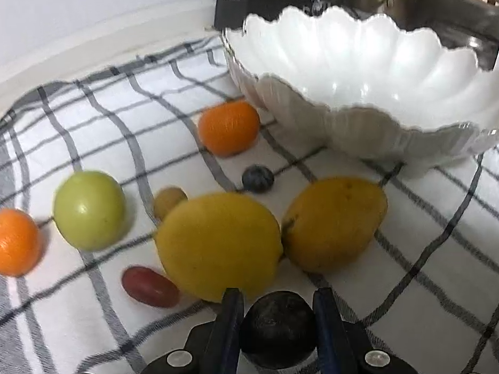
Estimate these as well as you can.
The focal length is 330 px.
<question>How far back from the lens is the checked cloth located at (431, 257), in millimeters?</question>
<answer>~192 mm.</answer>
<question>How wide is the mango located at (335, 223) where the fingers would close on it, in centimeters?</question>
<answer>~4.8 cm.</answer>
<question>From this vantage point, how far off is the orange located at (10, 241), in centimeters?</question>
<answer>~15.3 cm.</answer>
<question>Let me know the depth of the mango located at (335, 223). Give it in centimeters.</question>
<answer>~16.5 cm.</answer>
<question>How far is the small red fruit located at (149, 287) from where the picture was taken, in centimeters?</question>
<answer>~15.8 cm.</answer>
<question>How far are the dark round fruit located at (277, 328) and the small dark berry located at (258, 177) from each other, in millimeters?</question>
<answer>~131 mm.</answer>
